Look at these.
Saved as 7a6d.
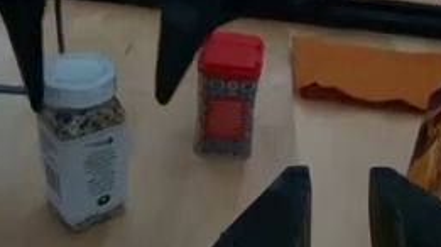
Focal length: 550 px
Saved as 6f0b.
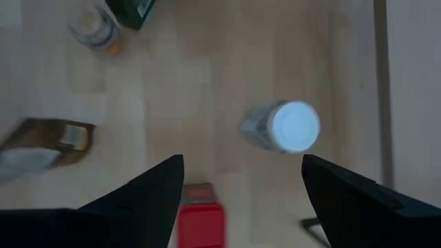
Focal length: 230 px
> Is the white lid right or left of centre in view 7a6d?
left
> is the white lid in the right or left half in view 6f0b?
right
